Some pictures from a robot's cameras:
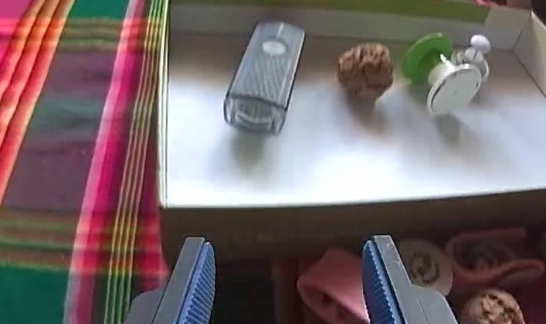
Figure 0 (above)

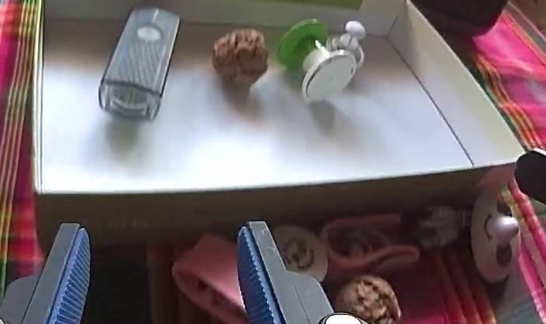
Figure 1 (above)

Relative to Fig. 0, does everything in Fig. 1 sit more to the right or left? left
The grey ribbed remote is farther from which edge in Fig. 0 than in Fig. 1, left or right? left
